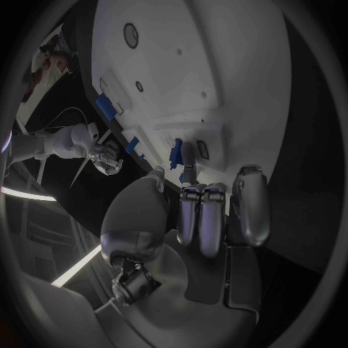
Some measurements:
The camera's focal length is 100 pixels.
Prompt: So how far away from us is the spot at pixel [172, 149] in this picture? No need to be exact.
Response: The camera is 13 cm from the spot at pixel [172, 149].

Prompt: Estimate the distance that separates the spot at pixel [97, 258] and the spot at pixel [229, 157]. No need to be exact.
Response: Roughly 269 cm in a straight line.

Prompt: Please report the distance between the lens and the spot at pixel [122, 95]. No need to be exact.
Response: 14 cm.

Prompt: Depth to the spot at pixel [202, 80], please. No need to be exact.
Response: Looks like 6 cm.

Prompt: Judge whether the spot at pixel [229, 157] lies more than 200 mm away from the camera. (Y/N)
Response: N

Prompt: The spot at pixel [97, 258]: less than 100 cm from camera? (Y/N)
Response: N

